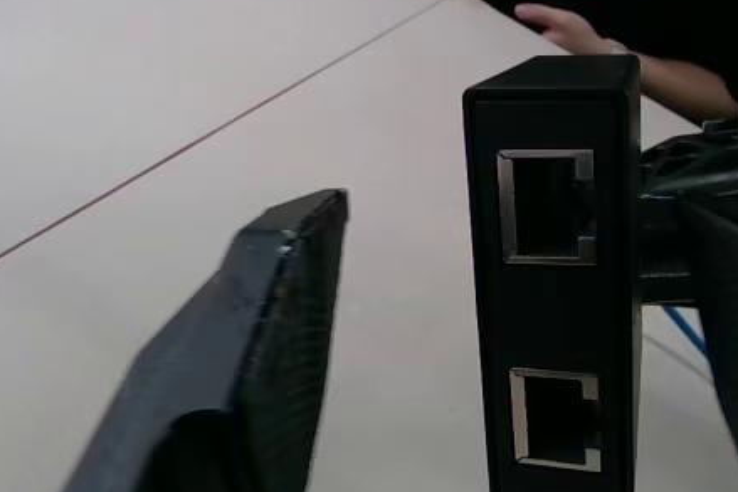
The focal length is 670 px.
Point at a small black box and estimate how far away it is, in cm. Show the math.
Location: (552, 128)
Opposite edges: (477, 289), (636, 287)
Size in pixels = sqrt((636 - 477)^2 + (289 - 287)^2) = 159 px
Actual size: about 2.3 cm
Distance from the camera = focal length * actual size / size in pixels = 670 * 2.3 / 159 = 9.7 cm
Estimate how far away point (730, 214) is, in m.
0.093
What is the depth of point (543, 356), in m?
0.097
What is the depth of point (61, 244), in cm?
21.9
